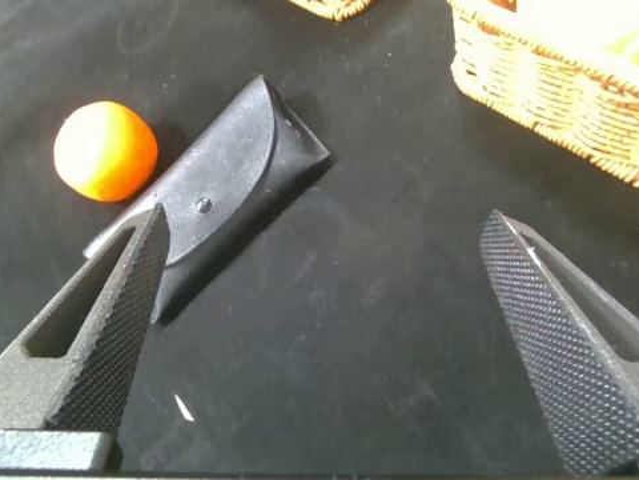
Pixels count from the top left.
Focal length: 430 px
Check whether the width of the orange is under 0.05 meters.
No.
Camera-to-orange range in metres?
The camera is 0.309 meters from the orange.
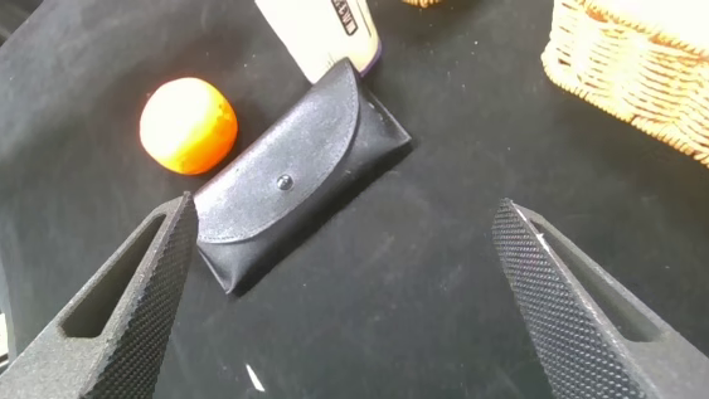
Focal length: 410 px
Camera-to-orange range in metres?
The camera is 0.303 meters from the orange.
